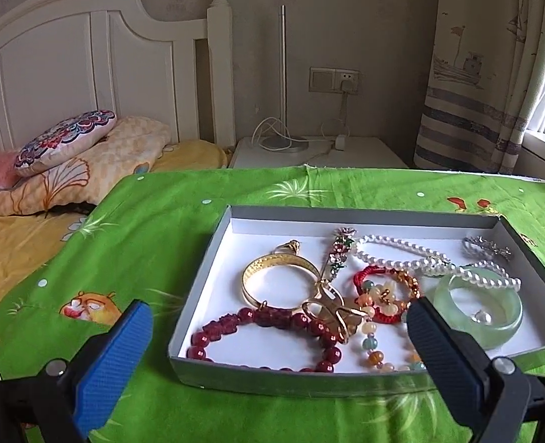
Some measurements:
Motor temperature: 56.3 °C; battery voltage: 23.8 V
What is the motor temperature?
The motor temperature is 56.3 °C.
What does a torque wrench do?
It tightens a bolt or nut to a set amount of torque.
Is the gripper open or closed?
The gripper is open, with its two blue-padded fingers spread wide apart.
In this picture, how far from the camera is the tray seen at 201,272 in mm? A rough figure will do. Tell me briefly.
Roughly 213 millimetres from the viewpoint.
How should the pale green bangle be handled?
Grip it gently and avoid knocking it.
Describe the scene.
A shallow box of jewelry, including bracelets, bangles and a string of white beads, sits on a bright green cloth with cartoon prints. Behind it are a bed with a white headboard and patterned pillows, a white bedside table, and a curtain by a window. Two gripper fingers with blue pads reach in from the lower corners.
